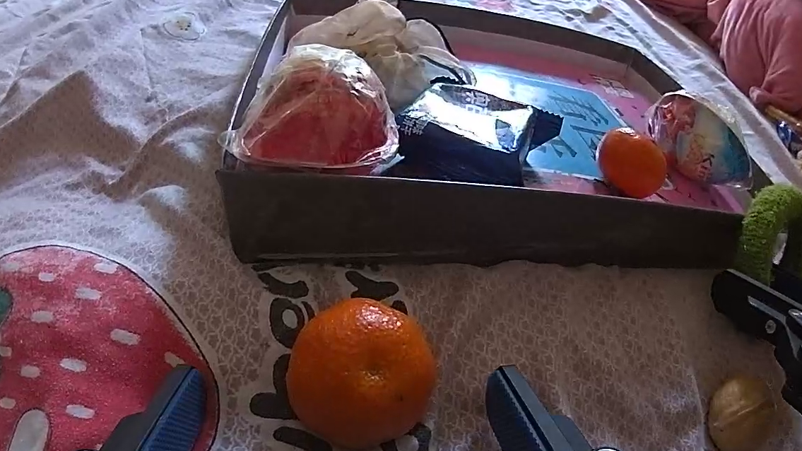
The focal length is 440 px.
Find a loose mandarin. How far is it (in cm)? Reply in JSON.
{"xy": [362, 371], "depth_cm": 10.1}
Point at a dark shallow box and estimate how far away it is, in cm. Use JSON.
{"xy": [485, 230], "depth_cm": 14.3}
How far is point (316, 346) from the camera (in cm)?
10.4
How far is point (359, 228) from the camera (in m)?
0.14
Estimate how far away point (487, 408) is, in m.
0.11
